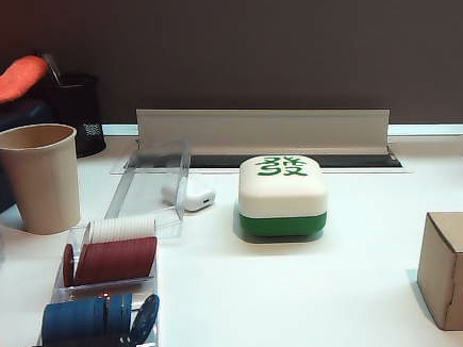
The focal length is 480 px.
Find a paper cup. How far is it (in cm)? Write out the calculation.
Location: (36, 153)
Edges: (32, 125), (37, 233)
Apparent size = sqrt((37 - 32)^2 + (233 - 125)^2) = 108 px
Physical size: about 10.9 cm
Distance = focal length * physical size / apparent size = 480 * 10.9 / 108 = 48.4 cm
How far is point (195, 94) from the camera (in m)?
0.733
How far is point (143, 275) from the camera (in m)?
0.385
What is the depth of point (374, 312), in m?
0.380
